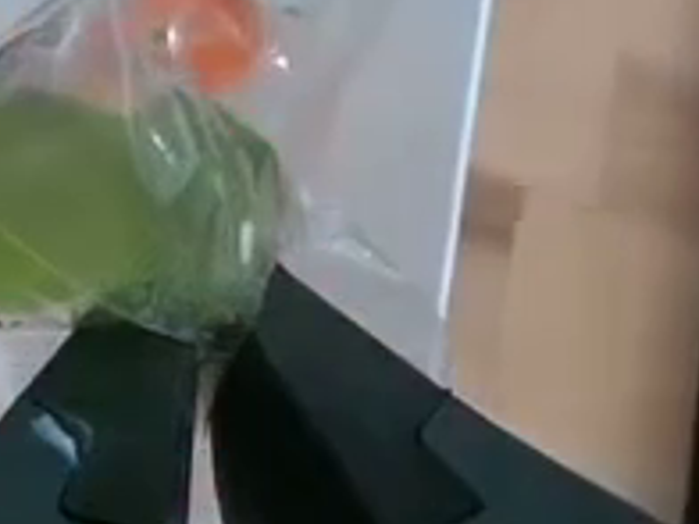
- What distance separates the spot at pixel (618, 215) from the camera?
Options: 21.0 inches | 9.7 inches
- 9.7 inches
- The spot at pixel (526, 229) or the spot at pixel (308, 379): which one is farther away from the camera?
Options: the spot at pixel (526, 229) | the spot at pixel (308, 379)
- the spot at pixel (526, 229)
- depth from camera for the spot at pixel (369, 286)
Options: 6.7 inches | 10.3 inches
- 6.7 inches
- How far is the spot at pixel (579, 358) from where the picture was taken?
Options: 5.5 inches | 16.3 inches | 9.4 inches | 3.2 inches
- 9.4 inches
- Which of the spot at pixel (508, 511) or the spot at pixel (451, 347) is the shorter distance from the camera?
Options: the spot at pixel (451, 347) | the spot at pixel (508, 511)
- the spot at pixel (508, 511)
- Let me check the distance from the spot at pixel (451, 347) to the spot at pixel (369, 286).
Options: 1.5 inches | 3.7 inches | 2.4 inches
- 2.4 inches
